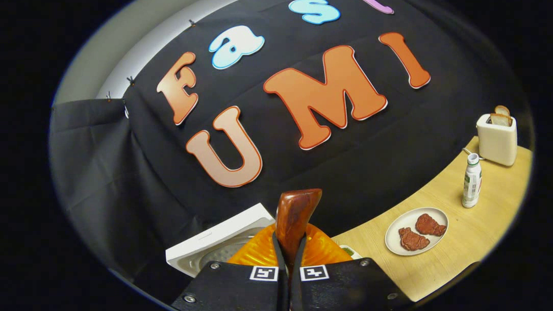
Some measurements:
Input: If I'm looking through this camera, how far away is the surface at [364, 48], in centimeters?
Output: 38.4 cm.
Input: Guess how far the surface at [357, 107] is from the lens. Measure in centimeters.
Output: 44.9 cm.
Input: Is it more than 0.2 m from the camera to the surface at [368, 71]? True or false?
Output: True.
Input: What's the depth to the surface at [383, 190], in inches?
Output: 20.2 in.
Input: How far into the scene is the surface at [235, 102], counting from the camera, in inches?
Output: 21.6 in.
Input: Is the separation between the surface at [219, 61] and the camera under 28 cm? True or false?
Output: False.
